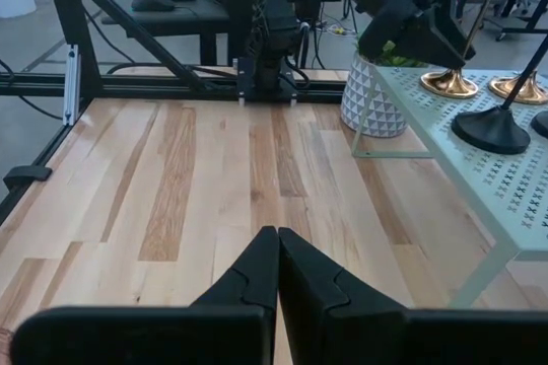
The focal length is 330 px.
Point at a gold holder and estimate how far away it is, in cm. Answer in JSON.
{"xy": [447, 84], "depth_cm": 40.0}
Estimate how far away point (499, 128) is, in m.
0.309
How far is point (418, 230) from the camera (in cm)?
43.2
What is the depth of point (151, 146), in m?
0.551
